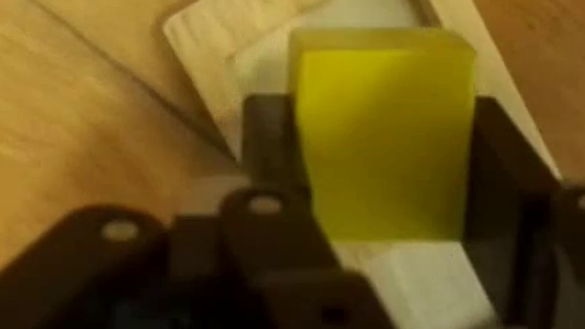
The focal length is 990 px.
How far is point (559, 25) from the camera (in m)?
0.200
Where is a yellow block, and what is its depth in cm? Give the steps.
Location: (382, 83)
Edge pixels: (299, 134), (470, 134)
Apparent size = 470 - 299 = 171 px
True size ≈ 2.7 cm
Depth = focal length · true size / apparent size = 990 · 2.7 / 171 = 15.6 cm
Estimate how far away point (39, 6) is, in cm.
19.4
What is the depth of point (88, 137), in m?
0.199
